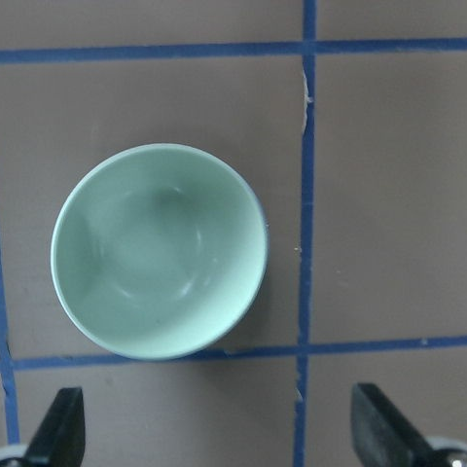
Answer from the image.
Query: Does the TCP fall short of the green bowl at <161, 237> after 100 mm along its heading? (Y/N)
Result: Y.
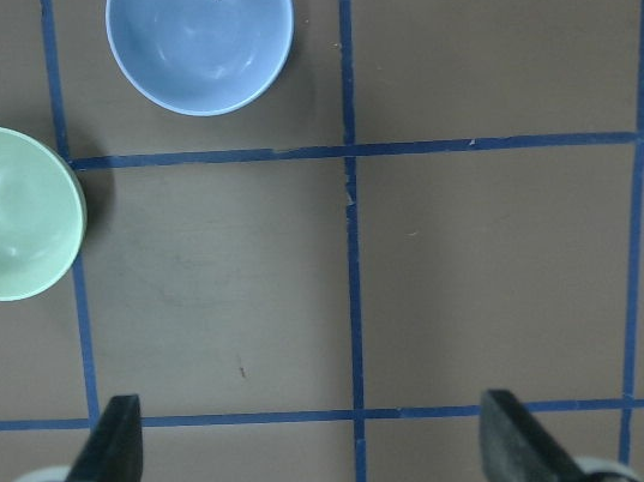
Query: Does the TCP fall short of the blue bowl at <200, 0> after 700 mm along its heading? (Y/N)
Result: N.
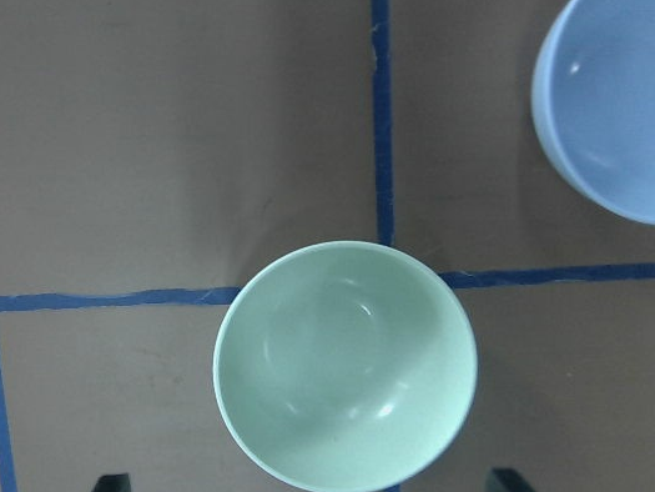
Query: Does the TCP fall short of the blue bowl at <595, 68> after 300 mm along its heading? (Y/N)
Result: N.
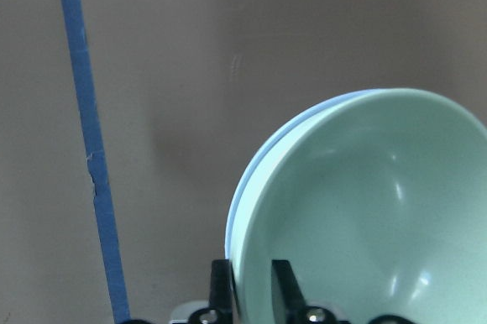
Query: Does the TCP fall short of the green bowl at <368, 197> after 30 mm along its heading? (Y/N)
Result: Y.
